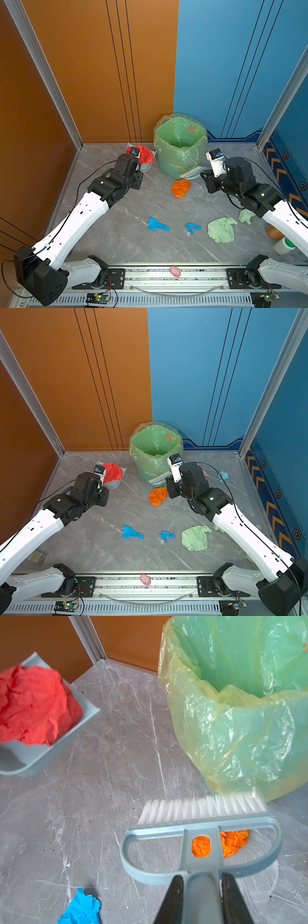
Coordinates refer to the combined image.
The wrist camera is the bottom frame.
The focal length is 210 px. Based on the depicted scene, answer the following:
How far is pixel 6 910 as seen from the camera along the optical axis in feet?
1.377

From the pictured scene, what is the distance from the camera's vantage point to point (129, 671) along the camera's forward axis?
71.3 cm

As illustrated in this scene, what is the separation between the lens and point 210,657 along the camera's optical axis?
12.43 inches

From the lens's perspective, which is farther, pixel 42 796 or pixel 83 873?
pixel 42 796

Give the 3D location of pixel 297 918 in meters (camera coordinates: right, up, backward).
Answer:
(0.213, -0.208, -0.272)

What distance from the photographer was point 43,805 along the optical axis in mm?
515

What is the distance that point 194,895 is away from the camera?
0.251 ft

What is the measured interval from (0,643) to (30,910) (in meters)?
0.591

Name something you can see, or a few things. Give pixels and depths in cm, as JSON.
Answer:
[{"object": "grey-blue brush", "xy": [202, 818], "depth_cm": 13.1}]

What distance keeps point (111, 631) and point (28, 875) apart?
2.154 feet

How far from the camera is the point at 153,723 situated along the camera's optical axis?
1.844 feet

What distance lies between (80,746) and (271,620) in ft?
1.618

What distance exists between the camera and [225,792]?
0.163m

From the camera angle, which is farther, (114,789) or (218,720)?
(114,789)

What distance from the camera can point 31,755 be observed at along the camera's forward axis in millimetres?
258

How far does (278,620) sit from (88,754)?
477 mm

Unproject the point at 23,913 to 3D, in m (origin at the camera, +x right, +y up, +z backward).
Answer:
(-0.206, -0.222, -0.408)

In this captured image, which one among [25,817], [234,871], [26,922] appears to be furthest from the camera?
[25,817]
